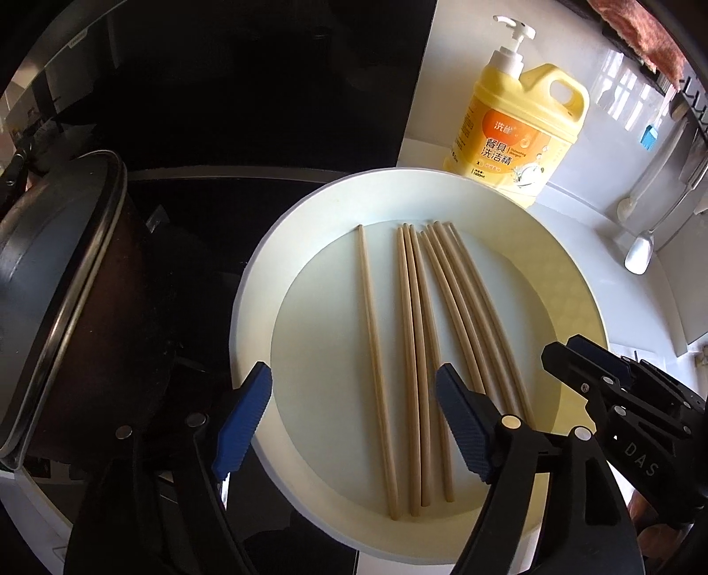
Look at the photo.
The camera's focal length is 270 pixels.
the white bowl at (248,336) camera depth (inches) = 5.6
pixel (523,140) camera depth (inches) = 8.4
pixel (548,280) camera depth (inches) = 8.6
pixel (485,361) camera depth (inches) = 7.7
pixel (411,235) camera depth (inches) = 9.5
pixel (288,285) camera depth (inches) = 8.1
